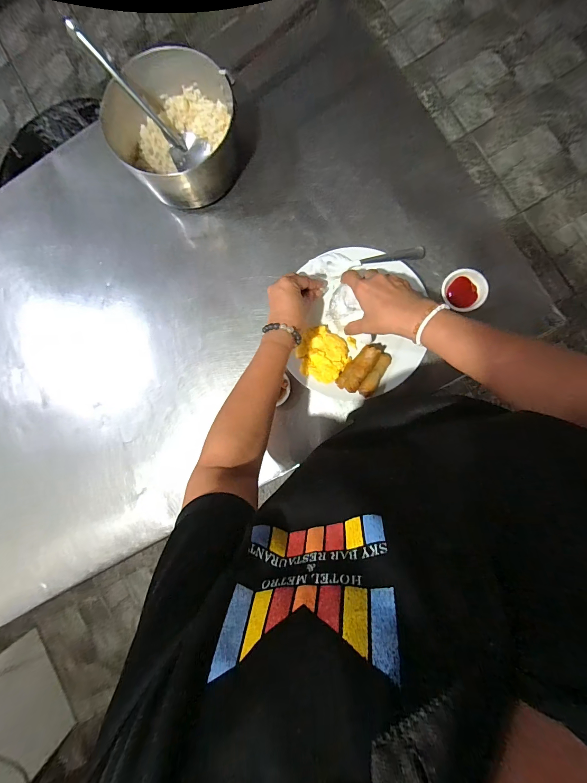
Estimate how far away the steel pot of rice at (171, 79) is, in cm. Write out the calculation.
Edge pixels: (170, 45), (170, 207)
Actual size parallel to the image plane ≈ 28.9 cm
Size in the image = 207 - 45 = 162 px
Focal length ≈ 320 px
Distance from the camera = focal length * actual size / size in the image = 320 * 28.9 / 162 = 57.1 cm
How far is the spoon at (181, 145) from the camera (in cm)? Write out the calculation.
Edge pixels: (64, 23), (202, 162)
Actual size parallel to the image plane ≈ 32.8 cm
Size in the image = sqrt((202 - 64)^2 + (162 - 23)^2) = 196 px
Distance from the camera = focal length * actual size / size in the image = 320 * 32.8 / 196 = 53.6 cm
